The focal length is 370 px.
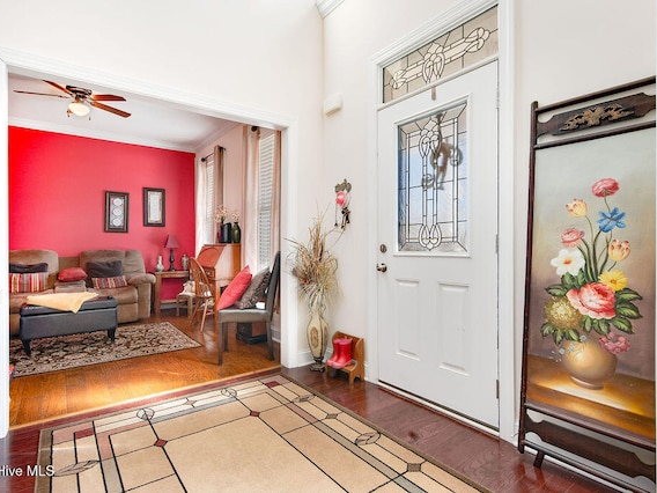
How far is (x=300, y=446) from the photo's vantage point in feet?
6.68

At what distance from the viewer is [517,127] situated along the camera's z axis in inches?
83.4

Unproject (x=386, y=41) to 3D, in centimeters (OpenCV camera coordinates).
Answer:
(45, -161, 289)

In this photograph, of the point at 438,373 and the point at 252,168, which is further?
the point at 252,168

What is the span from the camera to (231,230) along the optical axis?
514 cm

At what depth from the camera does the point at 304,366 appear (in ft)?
11.2

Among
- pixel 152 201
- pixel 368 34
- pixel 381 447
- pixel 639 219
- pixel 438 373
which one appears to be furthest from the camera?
pixel 152 201

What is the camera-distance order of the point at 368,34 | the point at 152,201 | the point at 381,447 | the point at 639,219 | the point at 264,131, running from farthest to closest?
the point at 152,201 → the point at 264,131 → the point at 368,34 → the point at 381,447 → the point at 639,219

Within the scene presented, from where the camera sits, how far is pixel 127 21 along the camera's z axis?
8.33 ft

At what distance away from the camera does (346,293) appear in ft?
10.7

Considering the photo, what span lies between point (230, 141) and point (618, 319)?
5170 mm

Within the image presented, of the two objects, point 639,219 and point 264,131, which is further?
point 264,131

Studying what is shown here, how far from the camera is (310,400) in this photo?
2638mm

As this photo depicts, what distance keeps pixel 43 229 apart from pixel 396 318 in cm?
544

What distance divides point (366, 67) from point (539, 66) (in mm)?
1435

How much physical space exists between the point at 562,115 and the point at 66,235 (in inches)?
251

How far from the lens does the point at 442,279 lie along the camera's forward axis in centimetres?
251

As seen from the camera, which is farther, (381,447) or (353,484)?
(381,447)

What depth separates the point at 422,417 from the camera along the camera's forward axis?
95.2 inches

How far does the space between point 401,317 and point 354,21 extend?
2.54 m

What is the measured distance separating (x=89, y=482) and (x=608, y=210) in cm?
274

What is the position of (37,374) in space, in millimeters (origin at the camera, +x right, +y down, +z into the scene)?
(-2521, 1107, 3106)

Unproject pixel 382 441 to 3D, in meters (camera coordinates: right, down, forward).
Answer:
(0.30, 1.11, 2.10)
